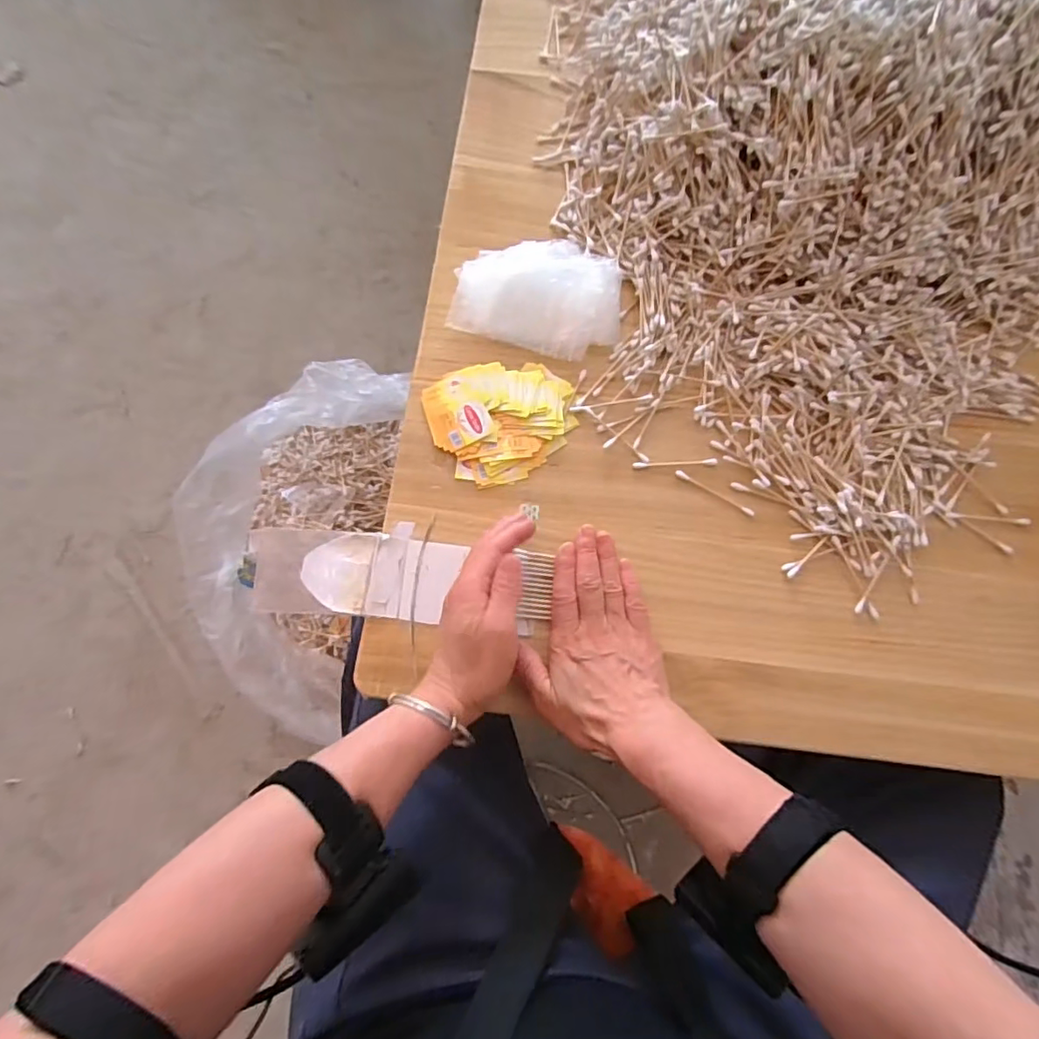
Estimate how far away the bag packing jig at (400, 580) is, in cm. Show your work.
Endpoints: (250, 559), (552, 586)
Actual size ≈ 23.5 cm
Size in pixels = √((552 − 250)² + (586 − 559)²) = 303 px
Focal length ≈ 580 px
Distance = focal length × actual size ÷ size in pixels = 580 × 23.5 ÷ 303 = 45.0 cm
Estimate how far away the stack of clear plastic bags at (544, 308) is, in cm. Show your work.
Endpoints: (451, 300), (620, 300)
Actual size ≈ 14.8 cm
Size in pixels = 620 − 451 = 169 px
Distance = focal length × actual size ÷ size in pixels = 580 × 14.8 ÷ 169 = 50.8 cm
